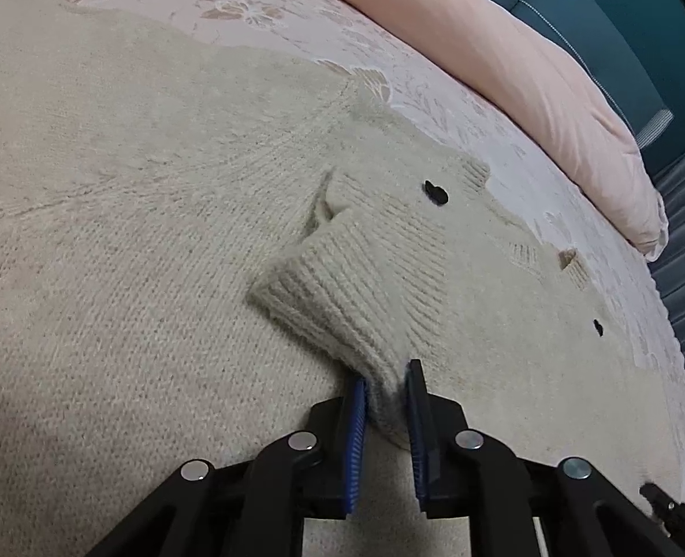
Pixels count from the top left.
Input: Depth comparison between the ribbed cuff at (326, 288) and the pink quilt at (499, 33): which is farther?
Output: The pink quilt
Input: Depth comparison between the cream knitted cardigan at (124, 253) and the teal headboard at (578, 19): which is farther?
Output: The teal headboard
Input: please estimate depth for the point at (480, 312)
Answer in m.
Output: Approx. 0.175 m
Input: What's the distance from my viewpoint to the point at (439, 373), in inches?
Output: Approx. 5.3 in
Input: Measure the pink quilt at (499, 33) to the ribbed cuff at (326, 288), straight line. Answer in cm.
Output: Approx. 66.3 cm
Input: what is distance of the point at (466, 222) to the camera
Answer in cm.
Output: Approx. 21.6 cm
